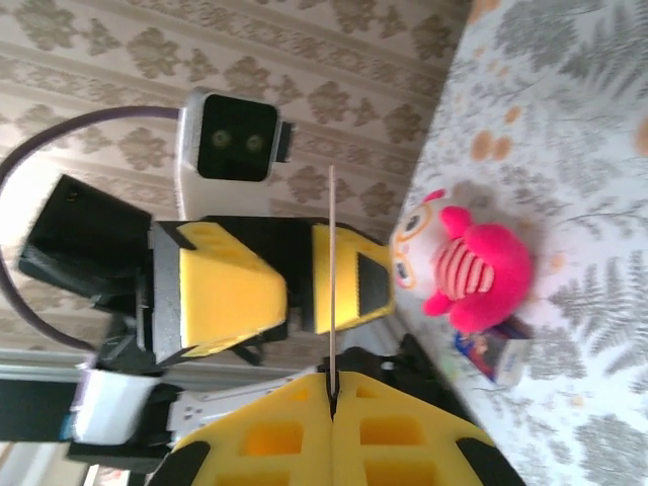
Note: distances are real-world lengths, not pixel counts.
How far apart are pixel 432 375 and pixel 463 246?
199mm

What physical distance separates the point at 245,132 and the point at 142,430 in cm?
37.8

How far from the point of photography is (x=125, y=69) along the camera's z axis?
0.566 m

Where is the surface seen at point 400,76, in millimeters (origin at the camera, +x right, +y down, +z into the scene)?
(122, -276, 655)

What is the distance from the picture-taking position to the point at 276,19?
0.584 m

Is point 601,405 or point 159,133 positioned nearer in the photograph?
point 601,405

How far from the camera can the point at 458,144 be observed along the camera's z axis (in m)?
0.551

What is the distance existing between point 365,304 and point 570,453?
28.6 cm

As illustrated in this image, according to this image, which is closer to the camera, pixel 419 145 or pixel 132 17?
pixel 132 17

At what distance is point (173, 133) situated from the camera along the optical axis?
608 mm

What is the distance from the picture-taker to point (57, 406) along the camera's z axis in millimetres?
689

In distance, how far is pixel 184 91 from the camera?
0.595 meters

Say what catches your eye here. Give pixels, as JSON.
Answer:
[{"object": "edge-on orange card", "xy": [331, 264]}]

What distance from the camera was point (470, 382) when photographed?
45.2 centimetres

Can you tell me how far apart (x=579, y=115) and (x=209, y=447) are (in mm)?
428

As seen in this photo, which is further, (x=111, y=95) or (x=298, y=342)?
(x=298, y=342)

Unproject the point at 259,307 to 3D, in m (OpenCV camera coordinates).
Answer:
(-0.022, 0.021, 0.131)

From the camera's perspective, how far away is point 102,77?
56.4cm
